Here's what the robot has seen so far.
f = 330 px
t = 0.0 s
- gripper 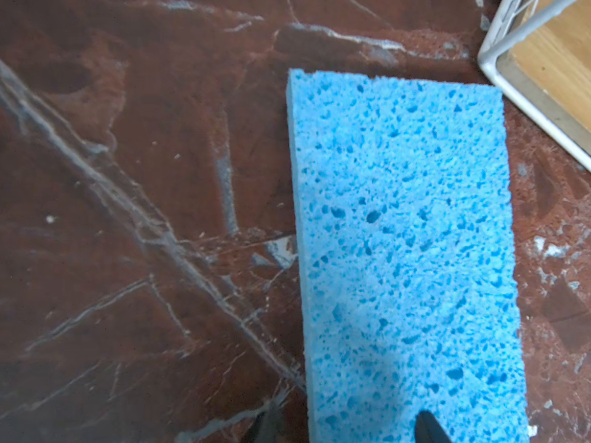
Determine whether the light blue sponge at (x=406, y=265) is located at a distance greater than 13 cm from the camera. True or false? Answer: False.
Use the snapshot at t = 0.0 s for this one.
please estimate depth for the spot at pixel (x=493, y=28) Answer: Depth: 12.4 cm.
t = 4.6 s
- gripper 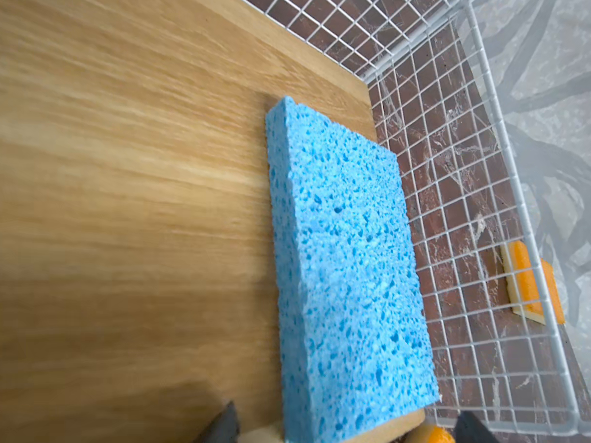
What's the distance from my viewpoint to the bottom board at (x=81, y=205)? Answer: 9.8 cm.
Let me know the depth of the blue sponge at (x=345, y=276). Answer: Roughly 12.8 cm from the viewpoint.
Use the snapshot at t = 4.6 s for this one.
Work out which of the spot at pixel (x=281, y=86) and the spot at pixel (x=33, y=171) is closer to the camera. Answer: The spot at pixel (x=33, y=171) is nearer the lens.
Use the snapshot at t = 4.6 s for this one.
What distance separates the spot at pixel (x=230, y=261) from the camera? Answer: The camera is 11.9 cm from the spot at pixel (x=230, y=261).
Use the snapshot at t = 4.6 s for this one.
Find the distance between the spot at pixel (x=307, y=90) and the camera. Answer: Roughly 17.5 cm.
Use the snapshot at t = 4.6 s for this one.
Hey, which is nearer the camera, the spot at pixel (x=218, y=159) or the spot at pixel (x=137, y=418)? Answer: The spot at pixel (x=137, y=418) is in front.
